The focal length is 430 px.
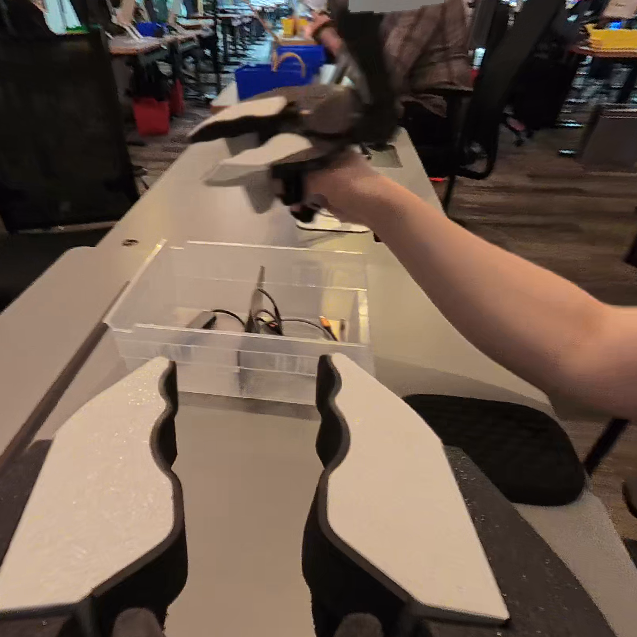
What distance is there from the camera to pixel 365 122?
411 millimetres

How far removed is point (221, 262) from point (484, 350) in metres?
0.36

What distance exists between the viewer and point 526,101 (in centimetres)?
454.6

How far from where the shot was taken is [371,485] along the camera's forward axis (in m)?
0.08

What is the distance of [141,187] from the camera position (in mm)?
3263

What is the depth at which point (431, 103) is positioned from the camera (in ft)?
6.88

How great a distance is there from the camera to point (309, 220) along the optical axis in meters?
0.49

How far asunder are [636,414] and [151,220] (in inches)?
37.27

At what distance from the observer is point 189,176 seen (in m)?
1.29

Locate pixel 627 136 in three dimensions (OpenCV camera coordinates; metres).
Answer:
(2.309, -1.330, 4.034)

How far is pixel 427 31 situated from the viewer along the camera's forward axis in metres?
1.97

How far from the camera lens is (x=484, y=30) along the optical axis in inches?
69.00

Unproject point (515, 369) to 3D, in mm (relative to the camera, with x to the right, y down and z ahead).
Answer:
(204, 60, 496)

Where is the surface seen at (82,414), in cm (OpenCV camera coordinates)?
(-5.5, 2.2, 9.0)

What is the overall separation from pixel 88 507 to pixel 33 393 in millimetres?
508
